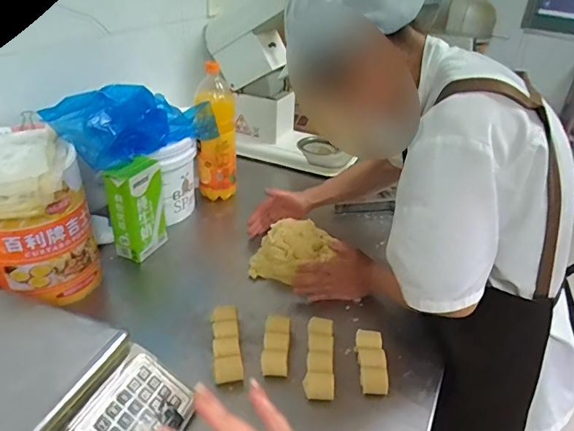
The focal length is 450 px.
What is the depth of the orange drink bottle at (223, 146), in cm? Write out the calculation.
Endpoints: (212, 60), (220, 200)
Real size ≈ 33.6 cm
Size in pixels = sqrt((220 - 212)^2 + (200 - 60)^2) = 140 px
Depth = focal length * real size / size in pixels = 450 * 33.6 / 140 = 108.0 cm
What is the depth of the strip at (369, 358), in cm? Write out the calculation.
Endpoints: (367, 329), (377, 395)
Real size ≈ 10.9 cm
Size in pixels = sqrt((377 - 367)^2 + (395 - 329)^2) = 67 px
Depth = focal length * real size / size in pixels = 450 * 10.9 / 67 = 73.2 cm
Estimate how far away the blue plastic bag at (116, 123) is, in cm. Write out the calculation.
Endpoints: (37, 111), (217, 135)
Real size ≈ 35.9 cm
Size in pixels = sqrt((217 - 37)^2 + (135 - 111)^2) = 182 px
Depth = focal length * real size / size in pixels = 450 * 35.9 / 182 = 88.8 cm
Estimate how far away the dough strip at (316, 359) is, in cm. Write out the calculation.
Endpoints: (319, 317), (318, 400)
Real size ≈ 13.7 cm
Size in pixels = sqrt((319 - 318)^2 + (400 - 317)^2) = 83 px
Depth = focal length * real size / size in pixels = 450 * 13.7 / 83 = 74.3 cm
